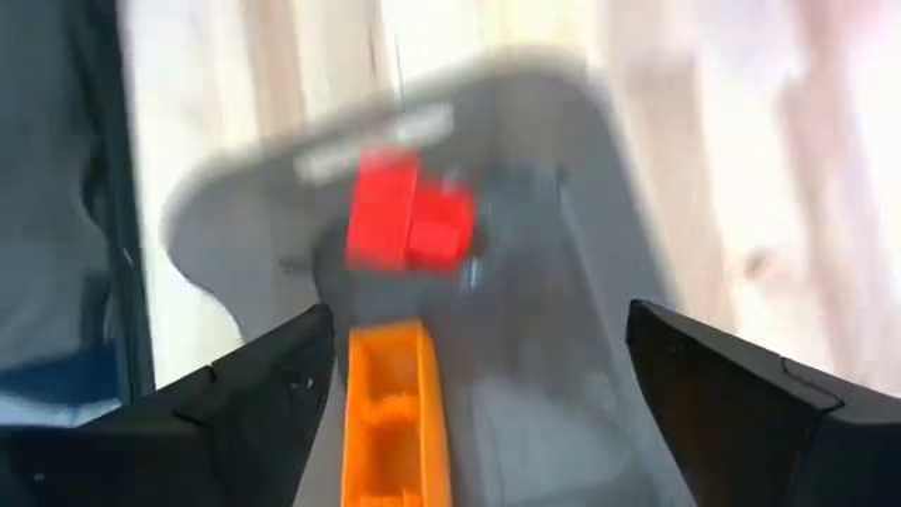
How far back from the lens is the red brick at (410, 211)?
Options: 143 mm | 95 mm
143 mm

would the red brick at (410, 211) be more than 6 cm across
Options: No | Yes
No

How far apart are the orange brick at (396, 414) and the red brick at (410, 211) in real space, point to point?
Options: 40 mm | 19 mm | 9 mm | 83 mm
83 mm

